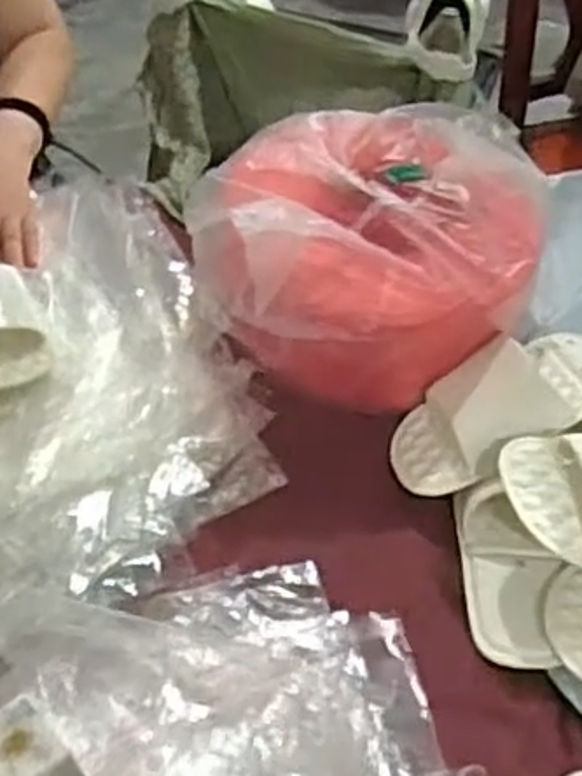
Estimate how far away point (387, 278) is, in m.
0.823
